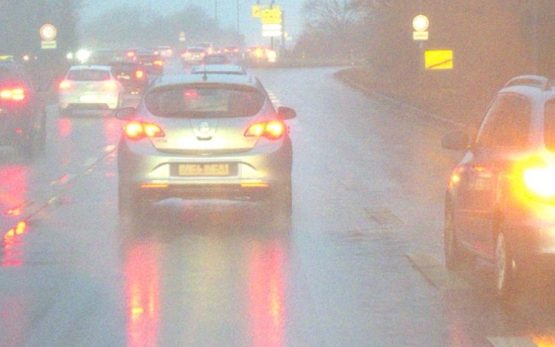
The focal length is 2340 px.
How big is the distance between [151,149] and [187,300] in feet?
5.07

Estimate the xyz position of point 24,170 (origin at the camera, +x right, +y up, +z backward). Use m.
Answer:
(-2.36, 0.02, -21.71)

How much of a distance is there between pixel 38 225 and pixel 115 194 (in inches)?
30.7

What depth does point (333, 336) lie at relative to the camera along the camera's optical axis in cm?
2177

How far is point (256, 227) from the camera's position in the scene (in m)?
22.3

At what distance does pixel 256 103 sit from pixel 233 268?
5.44ft

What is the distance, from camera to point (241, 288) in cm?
2236

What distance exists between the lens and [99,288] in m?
21.7

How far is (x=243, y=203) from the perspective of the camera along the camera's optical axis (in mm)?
22538

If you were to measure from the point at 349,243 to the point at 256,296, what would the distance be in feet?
3.71

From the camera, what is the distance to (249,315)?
2222cm

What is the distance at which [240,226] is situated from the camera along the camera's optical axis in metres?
22.1

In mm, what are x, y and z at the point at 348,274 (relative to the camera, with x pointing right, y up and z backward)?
(666, -934, -21809)

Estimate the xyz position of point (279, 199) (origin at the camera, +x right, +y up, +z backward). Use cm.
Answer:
(1, -25, -2261)

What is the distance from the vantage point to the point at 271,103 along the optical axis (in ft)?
71.7

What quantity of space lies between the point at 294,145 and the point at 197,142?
40.1 inches

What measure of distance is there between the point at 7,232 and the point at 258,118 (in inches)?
101

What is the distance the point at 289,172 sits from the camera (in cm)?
2262
